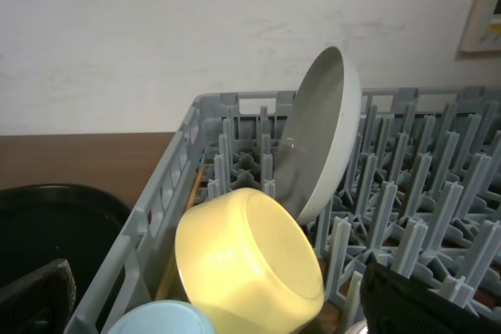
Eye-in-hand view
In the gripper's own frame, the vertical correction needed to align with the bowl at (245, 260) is 4.1 cm down.
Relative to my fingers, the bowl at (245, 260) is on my right.
